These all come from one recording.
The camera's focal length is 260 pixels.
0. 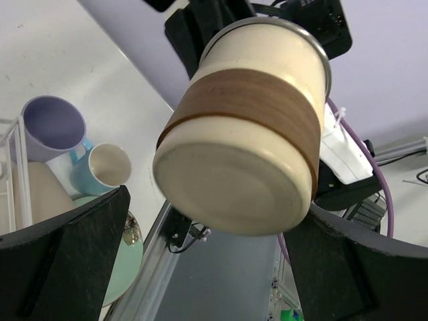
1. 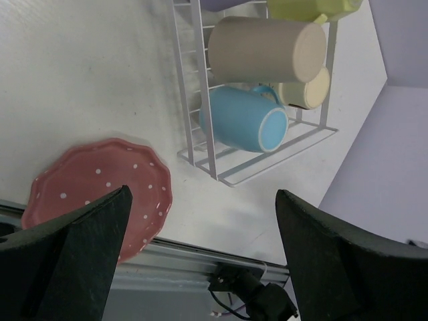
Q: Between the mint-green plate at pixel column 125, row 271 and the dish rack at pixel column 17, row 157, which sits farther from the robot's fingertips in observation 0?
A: The mint-green plate
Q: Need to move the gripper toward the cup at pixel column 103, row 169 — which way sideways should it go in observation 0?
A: Left
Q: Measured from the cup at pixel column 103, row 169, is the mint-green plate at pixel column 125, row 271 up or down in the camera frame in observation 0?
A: Down
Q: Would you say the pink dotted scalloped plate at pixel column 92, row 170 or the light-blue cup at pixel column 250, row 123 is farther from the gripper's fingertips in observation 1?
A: The pink dotted scalloped plate
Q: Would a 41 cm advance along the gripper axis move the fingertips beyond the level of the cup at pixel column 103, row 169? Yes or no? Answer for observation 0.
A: Yes
